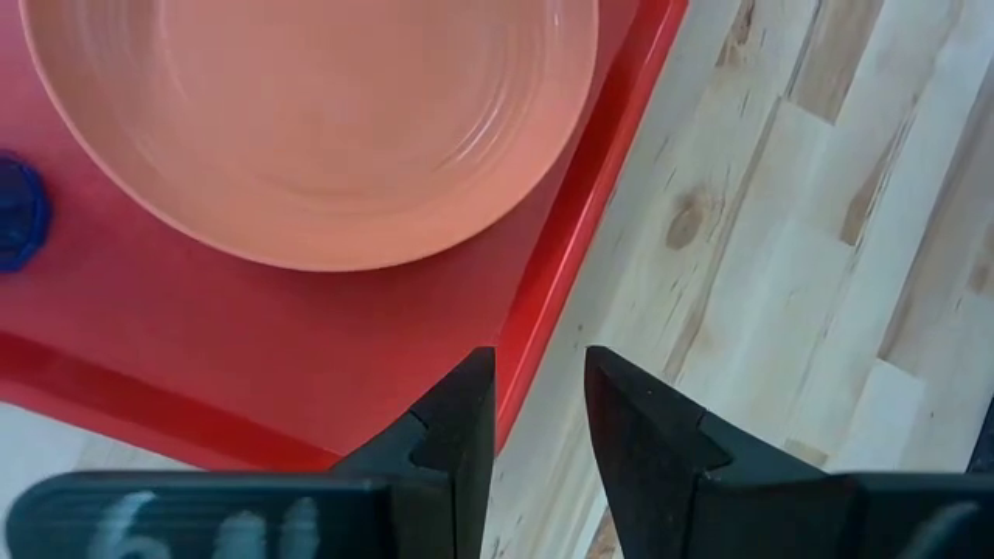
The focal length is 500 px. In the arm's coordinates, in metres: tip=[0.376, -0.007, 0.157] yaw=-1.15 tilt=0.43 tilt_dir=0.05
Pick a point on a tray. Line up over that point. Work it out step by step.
Tray: at (236, 364)
Going straight down, the gripper lands at: (471, 333)
Gap right in the image ≈ -0.119 m
Gap up in the image ≈ -0.014 m
Image right, in the arm's axes = (cos(yaw), sin(yaw)) = (cos(-1.15), sin(-1.15)) = (0.408, -0.913)
Image up, in the arm's axes = (-sin(yaw), cos(yaw)) = (0.913, 0.408)
Move = gap right · image right + gap up · image up = -0.119 · (0.408, -0.913) + (-0.014) · (0.913, 0.408) = (-0.061, 0.103) m
Goal = tip + move = (0.376, -0.007) + (-0.061, 0.103) = (0.315, 0.096) m
Length of the move = √((-0.061)² + 0.103²) = 0.120 m
Lined up to begin with (within 0.02 m)? 0.120 ≥ 0.02, so no
